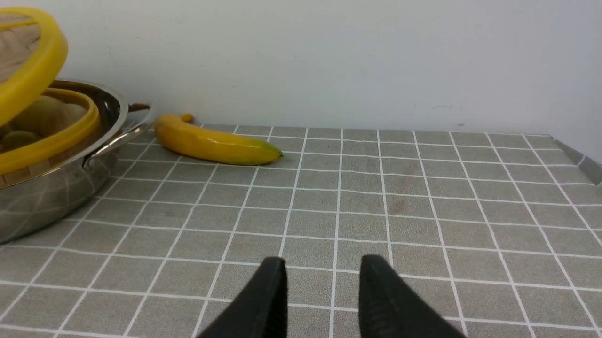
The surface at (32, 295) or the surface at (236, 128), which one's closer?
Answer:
The surface at (32, 295)
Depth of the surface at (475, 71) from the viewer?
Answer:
Approximately 50.0 centimetres
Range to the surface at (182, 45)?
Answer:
Approximately 50.6 centimetres
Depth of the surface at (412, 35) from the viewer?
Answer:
Approximately 48.1 centimetres
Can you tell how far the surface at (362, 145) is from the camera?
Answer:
Approximately 50.3 centimetres
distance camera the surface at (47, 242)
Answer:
Approximately 35.8 centimetres
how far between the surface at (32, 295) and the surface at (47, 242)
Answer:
Approximately 6.1 centimetres
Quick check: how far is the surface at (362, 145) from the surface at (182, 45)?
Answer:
Approximately 24.5 centimetres
